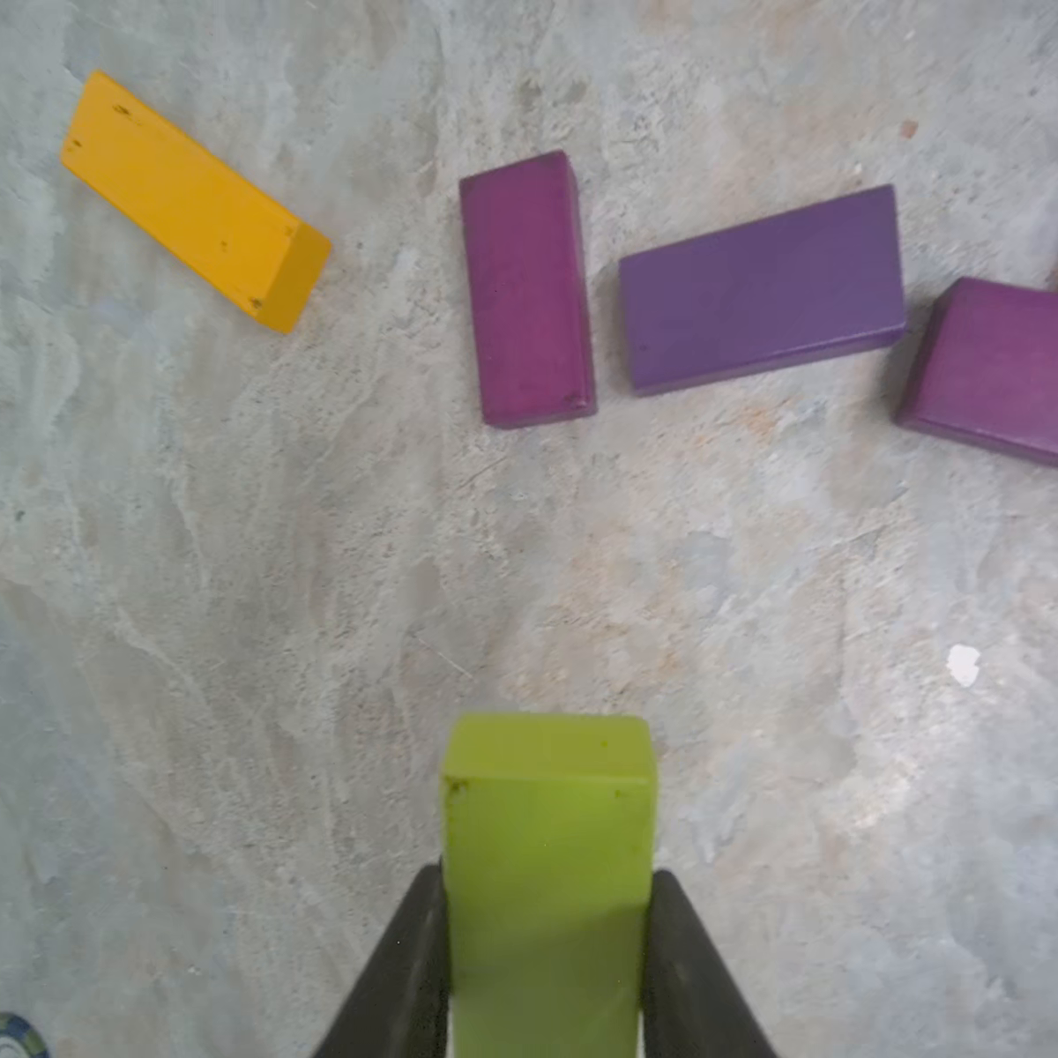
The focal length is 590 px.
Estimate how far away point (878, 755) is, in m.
0.144
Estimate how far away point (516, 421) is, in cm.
15.2
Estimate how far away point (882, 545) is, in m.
0.140
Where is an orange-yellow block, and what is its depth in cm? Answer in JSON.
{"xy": [241, 240], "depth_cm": 16.5}
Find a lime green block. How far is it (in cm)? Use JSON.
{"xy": [547, 780], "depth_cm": 7.4}
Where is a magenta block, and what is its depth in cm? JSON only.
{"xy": [517, 200], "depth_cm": 14.3}
